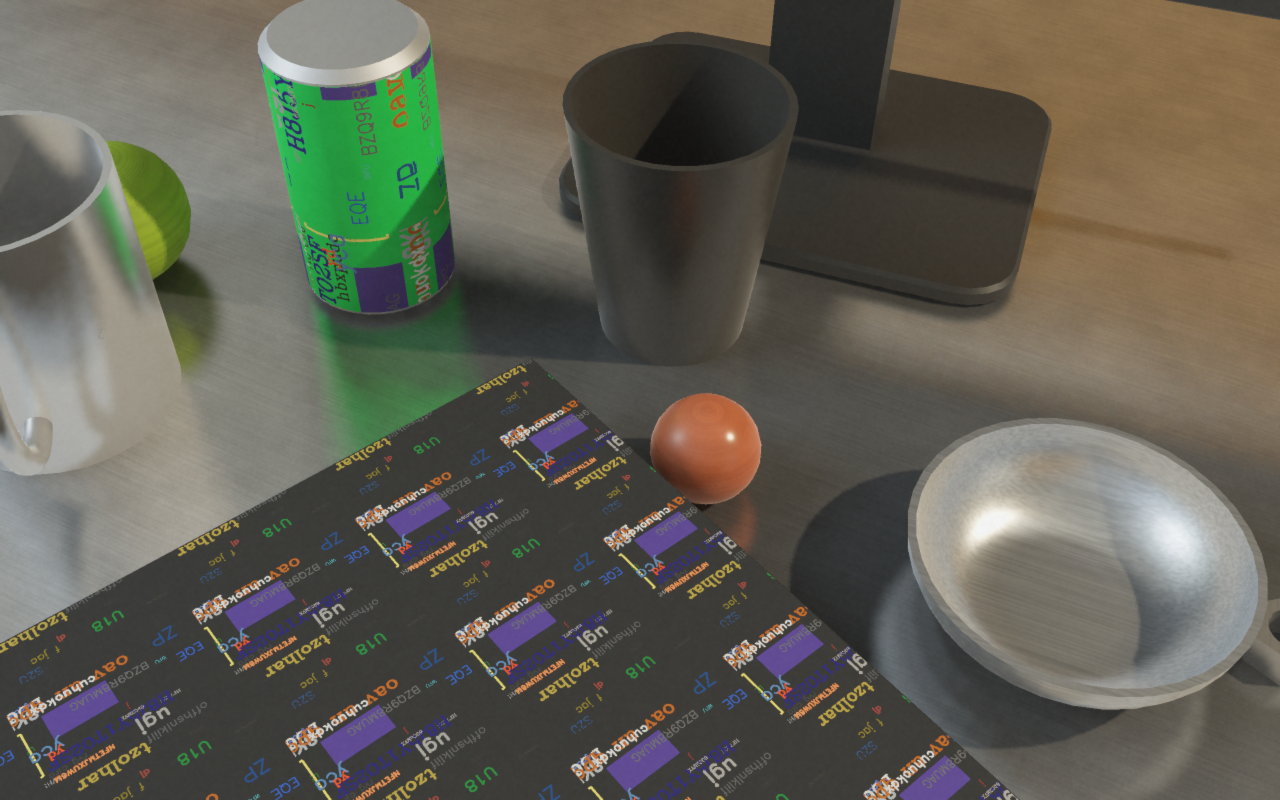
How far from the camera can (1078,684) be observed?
0.408 meters

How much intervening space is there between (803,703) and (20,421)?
12.03 inches

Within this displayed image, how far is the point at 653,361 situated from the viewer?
0.556m

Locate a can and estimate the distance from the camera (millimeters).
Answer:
(361, 150), 512 millimeters

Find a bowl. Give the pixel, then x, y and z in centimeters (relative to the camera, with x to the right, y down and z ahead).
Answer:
(1085, 563), at (16.3, 6.0, 48.1)

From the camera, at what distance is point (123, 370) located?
1.639ft

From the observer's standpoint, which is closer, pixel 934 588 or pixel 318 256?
pixel 934 588

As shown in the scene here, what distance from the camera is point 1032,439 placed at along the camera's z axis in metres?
0.491

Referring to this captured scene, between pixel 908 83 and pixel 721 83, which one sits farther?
pixel 908 83

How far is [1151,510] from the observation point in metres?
0.483

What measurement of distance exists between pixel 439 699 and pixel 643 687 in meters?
0.061

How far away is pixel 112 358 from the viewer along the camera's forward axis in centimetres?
49.2

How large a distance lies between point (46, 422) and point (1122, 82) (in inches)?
22.18

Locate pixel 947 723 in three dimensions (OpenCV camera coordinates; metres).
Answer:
(0.102, 0.108, 0.439)

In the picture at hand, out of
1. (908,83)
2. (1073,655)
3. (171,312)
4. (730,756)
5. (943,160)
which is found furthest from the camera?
(908,83)

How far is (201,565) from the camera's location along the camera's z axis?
0.428 meters

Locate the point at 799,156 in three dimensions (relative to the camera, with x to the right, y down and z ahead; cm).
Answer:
(7.8, -12.0, 64.7)

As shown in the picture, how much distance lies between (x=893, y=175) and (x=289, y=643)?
0.374m

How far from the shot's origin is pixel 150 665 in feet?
1.316
